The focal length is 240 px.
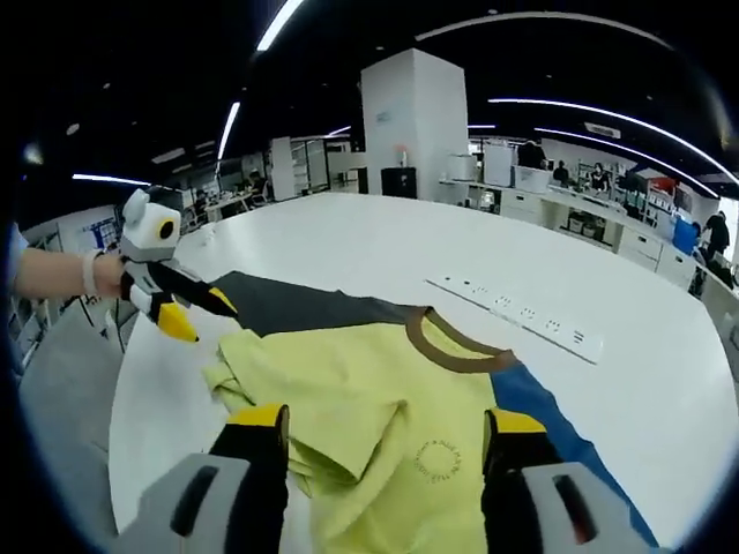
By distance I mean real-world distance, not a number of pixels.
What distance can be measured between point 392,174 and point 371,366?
2.63 metres

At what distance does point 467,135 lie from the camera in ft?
8.42

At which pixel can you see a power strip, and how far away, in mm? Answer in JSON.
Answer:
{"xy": [520, 314], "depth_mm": 300}

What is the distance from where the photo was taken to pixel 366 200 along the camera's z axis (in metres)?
1.17

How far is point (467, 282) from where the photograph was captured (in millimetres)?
385

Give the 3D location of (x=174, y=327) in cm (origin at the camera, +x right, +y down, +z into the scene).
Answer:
(-18.1, 2.8, 15.3)

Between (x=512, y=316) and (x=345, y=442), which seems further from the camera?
(x=512, y=316)

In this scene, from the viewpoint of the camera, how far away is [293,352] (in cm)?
25.7

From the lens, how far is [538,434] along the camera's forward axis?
67 mm

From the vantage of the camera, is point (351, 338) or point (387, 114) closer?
point (351, 338)

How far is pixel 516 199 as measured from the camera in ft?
5.73

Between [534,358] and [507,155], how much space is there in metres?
2.17

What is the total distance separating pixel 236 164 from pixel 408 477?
664.3cm

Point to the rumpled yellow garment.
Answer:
(370, 387)

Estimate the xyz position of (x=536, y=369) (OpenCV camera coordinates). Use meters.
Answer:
(0.165, 0.081, 0.216)

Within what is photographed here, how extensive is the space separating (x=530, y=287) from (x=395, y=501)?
36.9 cm

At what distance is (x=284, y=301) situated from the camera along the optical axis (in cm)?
36.7

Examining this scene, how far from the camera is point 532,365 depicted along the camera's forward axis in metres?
0.22

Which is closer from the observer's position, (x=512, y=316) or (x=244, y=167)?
(x=512, y=316)

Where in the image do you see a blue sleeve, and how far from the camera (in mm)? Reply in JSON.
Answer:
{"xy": [554, 404], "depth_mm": 171}

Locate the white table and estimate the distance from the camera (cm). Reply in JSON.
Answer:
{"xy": [346, 231], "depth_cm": 67.9}
